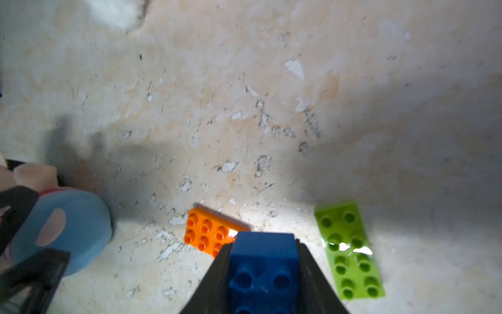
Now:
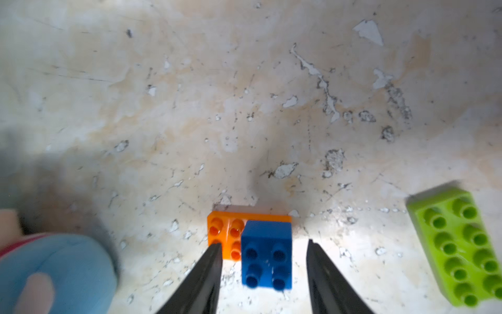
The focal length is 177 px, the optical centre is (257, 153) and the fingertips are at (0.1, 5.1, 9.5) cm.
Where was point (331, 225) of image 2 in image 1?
[258, 215]
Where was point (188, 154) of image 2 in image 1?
[167, 146]
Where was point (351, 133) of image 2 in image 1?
[277, 144]
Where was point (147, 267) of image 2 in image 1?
[132, 226]
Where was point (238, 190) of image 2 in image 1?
[196, 177]
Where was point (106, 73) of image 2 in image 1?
[124, 83]
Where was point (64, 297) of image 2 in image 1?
[72, 230]
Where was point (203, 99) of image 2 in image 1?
[180, 107]
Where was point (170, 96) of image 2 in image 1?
[160, 103]
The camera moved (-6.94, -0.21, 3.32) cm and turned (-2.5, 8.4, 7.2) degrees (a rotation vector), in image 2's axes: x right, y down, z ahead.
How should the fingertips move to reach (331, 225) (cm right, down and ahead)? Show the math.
Same point in image 1: (258, 215)
Lens distortion: small
Without the rotation = (258, 215) rotated by (2.5, -8.4, -7.2) degrees = (239, 208)
Disparity in x = 239 - 331 = -92 px
Pixels from centre = 239 - 257 = -18 px
Depth = (focal length * move right - pixels from centre * move ahead) / disparity = (177 * (-6.94) - (-18) * 3.32) / (-92) = (-1228.38 - (-59.76)) / (-92) = -1168.62 / (-92) = 12.7 cm
Right of the camera ≈ 5.3 cm
Down from the camera ≈ 4.8 cm
Offset = (right, down, depth) - fingertips = (5.3, 4.8, 12.7) - (0.1, 5.1, 9.5) = (5.2, -0.3, 3.2) cm
Would closing now pinch that exact spot? no
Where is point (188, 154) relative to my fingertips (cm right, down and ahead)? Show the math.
Same point in image 1: (167, 146)
Lens distortion: small
Without the rotation = (167, 146) rotated by (2.5, -8.4, -7.2) degrees = (131, 151)
Disparity in x = 131 - 188 = -57 px
Pixels from centre = 131 - 257 = -126 px
Depth = (focal length * move right - pixels from centre * move ahead) / disparity = (177 * (-6.94) - (-126) * 3.32) / (-57) = (-1228.38 - (-418.32)) / (-57) = -810.06 / (-57) = 14.2 cm
Right of the camera = (x - centre x) * depth / focal length = (188 - 257) * 14.2 / 177 = -5.5 cm
Down from the camera = (y - centre y) * depth / focal length = (154 - 153) * 14.2 / 177 = 0.1 cm
Offset = (right, down, depth) - fingertips = (-5.5, 0.1, 14.2) - (0.1, 5.1, 9.5) = (-5.6, -5.0, 4.7) cm
Would closing now pinch that exact spot? no
